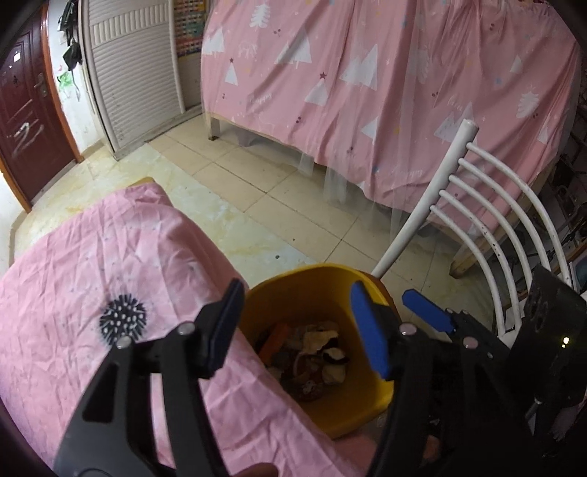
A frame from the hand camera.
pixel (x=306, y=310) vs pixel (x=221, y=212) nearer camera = Pixel (x=306, y=310).
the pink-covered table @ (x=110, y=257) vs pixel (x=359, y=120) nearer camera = The pink-covered table @ (x=110, y=257).
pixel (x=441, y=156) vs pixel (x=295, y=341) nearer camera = Pixel (x=295, y=341).
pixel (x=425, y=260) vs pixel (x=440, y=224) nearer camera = Pixel (x=440, y=224).
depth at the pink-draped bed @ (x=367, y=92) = 0.827m.
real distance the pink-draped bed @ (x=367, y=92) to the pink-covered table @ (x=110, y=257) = 1.045m.
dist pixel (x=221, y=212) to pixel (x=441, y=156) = 1.147m.
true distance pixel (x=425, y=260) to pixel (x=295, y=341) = 0.990m.
